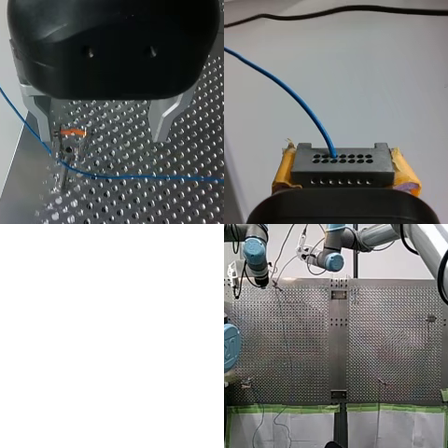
Between the spot at pixel (113, 146) and the post at (65, 174), the nearer to the camera turns out to be the post at (65, 174).
From the lens, the perforated table at (200, 154) is about 0.437 m away.
In camera coordinates, the spot at pixel (184, 174) has a depth of 0.411 m.
Along the camera's viewing axis, the spot at pixel (146, 131) is 0.434 m out.
In terms of distance to the camera, between the spot at pixel (39, 186) and the spot at pixel (118, 140) the larger belongs to the spot at pixel (118, 140).
